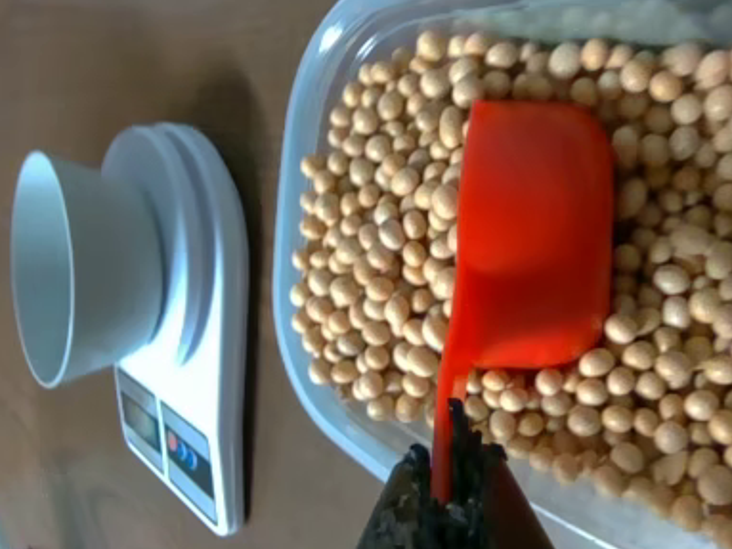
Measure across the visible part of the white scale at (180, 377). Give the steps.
True size ≈ 22.1 cm
Edge pixels: (169, 124), (194, 512)
Size in pixels = √((194 - 169)² + (512 - 124)²) = 389 px
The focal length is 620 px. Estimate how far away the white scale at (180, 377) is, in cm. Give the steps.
Distance = focal length · true size / size in pixels = 620 · 22.1 / 389 = 35.2 cm
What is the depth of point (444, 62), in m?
0.152
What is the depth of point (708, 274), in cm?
12.0
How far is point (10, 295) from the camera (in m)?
0.738
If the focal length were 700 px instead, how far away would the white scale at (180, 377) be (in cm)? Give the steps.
Distance = focal length · true size / size in pixels = 700 · 22.1 / 389 = 39.8 cm
